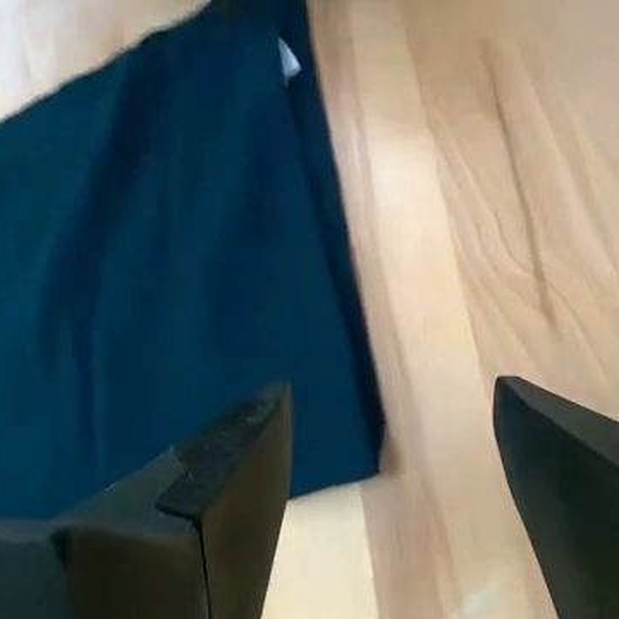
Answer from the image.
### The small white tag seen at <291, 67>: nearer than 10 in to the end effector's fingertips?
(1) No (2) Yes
2

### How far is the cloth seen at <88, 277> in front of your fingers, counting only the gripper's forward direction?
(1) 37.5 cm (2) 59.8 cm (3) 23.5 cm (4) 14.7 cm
4

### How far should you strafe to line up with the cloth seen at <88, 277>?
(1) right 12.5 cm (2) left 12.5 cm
2

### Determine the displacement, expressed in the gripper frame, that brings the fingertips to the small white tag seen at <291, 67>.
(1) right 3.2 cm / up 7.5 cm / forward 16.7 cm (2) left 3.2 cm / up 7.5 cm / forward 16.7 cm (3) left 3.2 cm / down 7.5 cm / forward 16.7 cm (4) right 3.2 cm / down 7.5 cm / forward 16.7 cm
2

